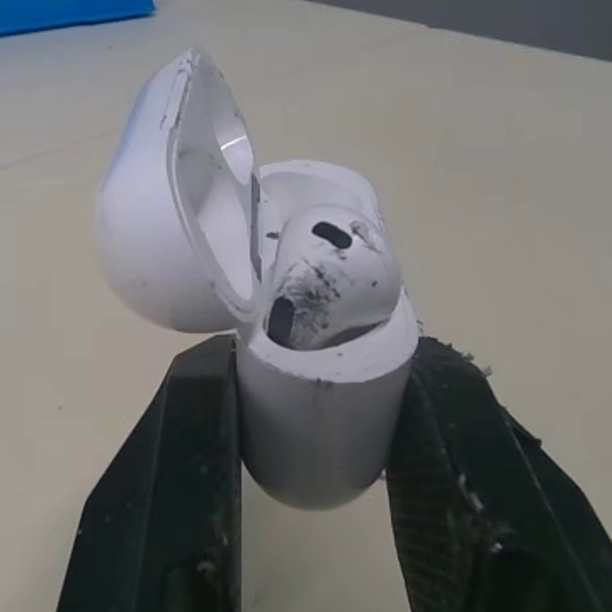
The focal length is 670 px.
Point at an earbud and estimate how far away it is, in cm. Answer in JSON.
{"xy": [335, 279], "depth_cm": 6.9}
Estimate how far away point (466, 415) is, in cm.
6.8
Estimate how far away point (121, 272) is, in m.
0.069
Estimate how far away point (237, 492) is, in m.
0.064
